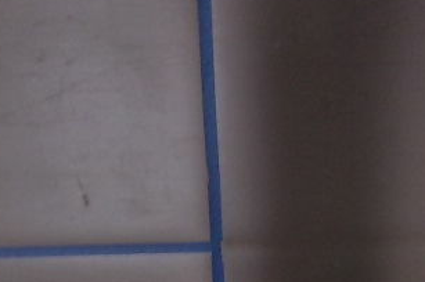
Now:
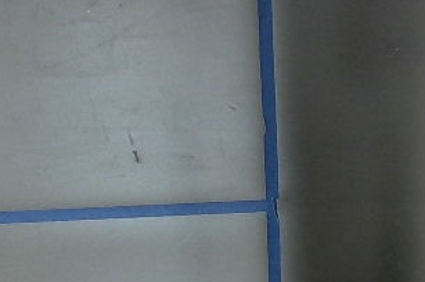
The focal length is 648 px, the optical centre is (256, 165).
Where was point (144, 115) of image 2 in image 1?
[92, 163]
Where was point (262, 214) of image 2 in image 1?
[207, 254]
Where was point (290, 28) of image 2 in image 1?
[231, 86]
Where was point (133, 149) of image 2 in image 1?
[82, 194]
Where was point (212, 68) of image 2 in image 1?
[157, 122]
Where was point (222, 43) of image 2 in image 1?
[166, 99]
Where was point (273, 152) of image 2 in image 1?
[216, 200]
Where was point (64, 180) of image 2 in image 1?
[16, 221]
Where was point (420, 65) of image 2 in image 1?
[355, 123]
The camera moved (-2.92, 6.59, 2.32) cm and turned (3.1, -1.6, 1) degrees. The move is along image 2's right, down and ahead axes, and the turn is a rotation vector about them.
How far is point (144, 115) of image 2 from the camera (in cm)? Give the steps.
Match in image 1: (92, 163)
Lens distortion: small
With the camera's turn undone = (92, 163) rotated by (-3.1, 1.6, -1) degrees = (111, 201)
Disparity in y = 201 − 115 = 86 px
Pixels from centre = 201 − 165 = 36 px
Depth = (focal length × move down − pixels from centre × move ahead) / disparity = (648 × 6.59 − 36 × 2.32) / 86 = (4270.32 − 83.52) / 86 = 4186.8 / 86 = 48.7 cm
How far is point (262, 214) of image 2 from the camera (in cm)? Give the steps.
Match in image 1: (207, 254)
Lens distortion: small
With the camera's turn undone = (207, 254) rotated by (-3.1, 1.6, -1) degrees = (227, 291)
Disparity in y = 291 − 214 = 77 px
Pixels from centre = 291 − 165 = 126 px
Depth = (focal length × move down − pixels from centre × move ahead) / disparity = (648 × 6.59 − 126 × 2.32) / 77 = (4270.32 − 292.32) / 77 = 3978 / 77 = 51.7 cm
